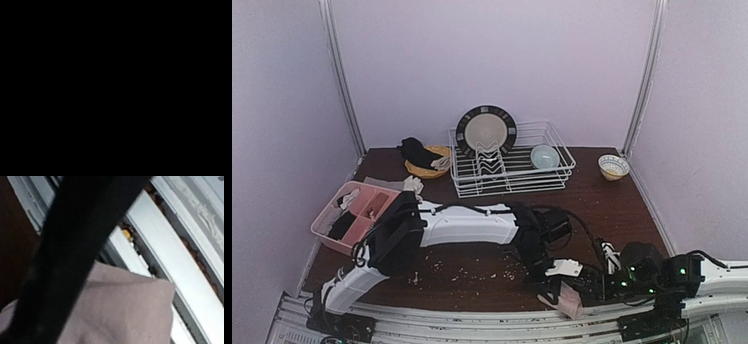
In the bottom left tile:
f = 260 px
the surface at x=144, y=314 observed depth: 7.5 centimeters
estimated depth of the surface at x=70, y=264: 4.0 centimeters
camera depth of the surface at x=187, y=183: 16.6 centimeters
